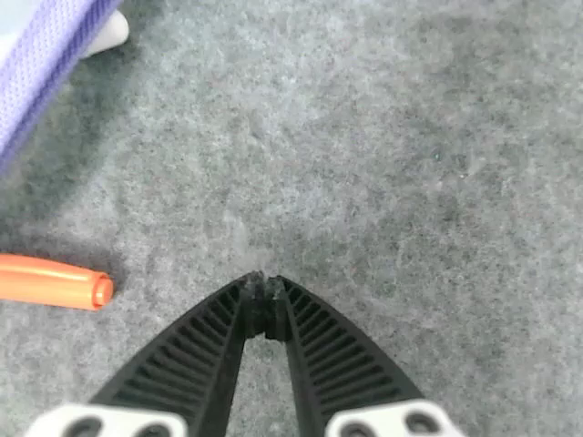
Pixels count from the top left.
Question: Need depth of pixel <546, 148> from the camera. Reply in plain English.
Answer: The camera depth at pixel <546, 148> is 13.9 cm.

Question: What's the distance from my viewpoint to pixel <378, 319>? Reply in plain English.
Answer: Relative to the camera, pixel <378, 319> sits at a depth of 13.3 cm.

Question: Tell me the distance from the viewpoint to pixel <540, 403>. Reply in plain English.
Answer: Measured from the camera, pixel <540, 403> is 13.0 cm away.

Question: What is the depth value of pixel <345, 110>? Reply in plain English.
Answer: The estimated depth of pixel <345, 110> from the camera is 13.9 cm.

Question: Let me know whether pixel <480, 25> is farther from the camera than 6.6 cm.
Answer: yes

Question: Tell me the distance between the camera and pixel <322, 177>. Reply in plain English.
Answer: The estimated depth of pixel <322, 177> from the camera is 13.7 cm.

